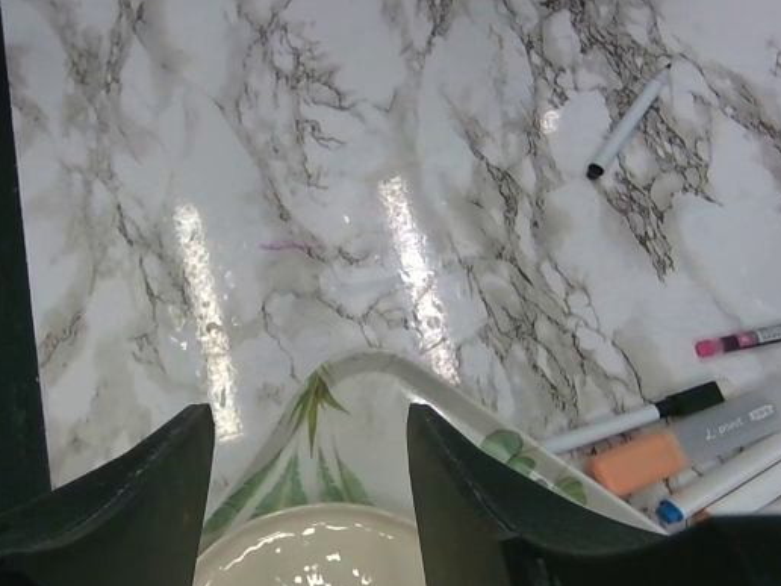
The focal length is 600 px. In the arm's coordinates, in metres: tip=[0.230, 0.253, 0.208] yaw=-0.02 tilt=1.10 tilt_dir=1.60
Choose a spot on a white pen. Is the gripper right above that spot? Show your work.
White pen: pixel (647, 99)
Spot straight below the gripper: (353, 450)
Error right in the image ≈ 0.181 m
Error up in the image ≈ 0.204 m
Image right, in the arm's axes = (cos(yaw), sin(yaw)) = (cos(-0.02), sin(-0.02)) = (1.000, -0.020)
Image up, in the arm's axes = (-sin(yaw), cos(yaw)) = (0.020, 1.000)
Move = error right · image right + error up · image up = 0.181 · (1.000, -0.020) + 0.204 · (0.020, 1.000) = (0.185, 0.200) m
New position = tip + move = (0.230, 0.253) + (0.185, 0.200) = (0.415, 0.453) m
Distance to move = √(0.185² + 0.200²) = 0.272 m
Lined up (within 0.02 m)? 0.272 ≥ 0.02, so no
